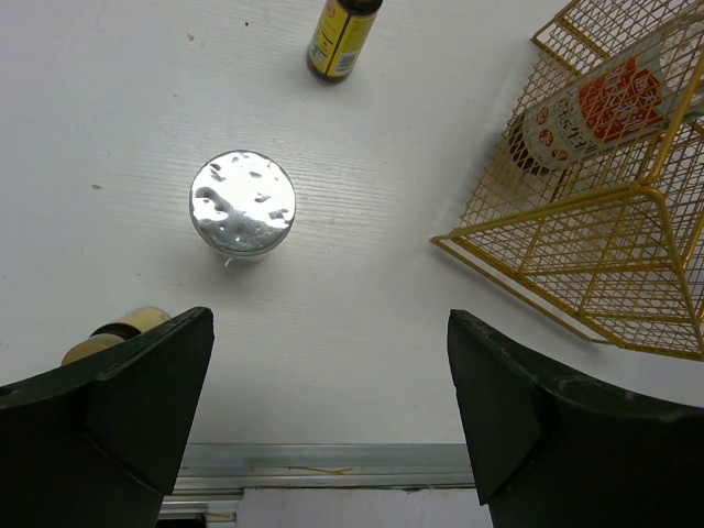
The depth of the spot at 589,340 is 458 mm.
The distance between the camera and the spot at 462,97 comes out to 433 mm.
In the real scene, the spot at 43,87 and the spot at 492,112 are separated by 406 mm, point to point.
The camera sees the spot at 468,341 at a depth of 124 mm.
The camera is separated from the spot at 111,308 by 350 mm.
The actual distance between the spot at 620,264 and the spot at 111,308 is close to 383 mm.
The picture puts the spot at 620,264 at a depth of 288 mm.
The spot at 43,87 appears at a camera distance of 344 mm.
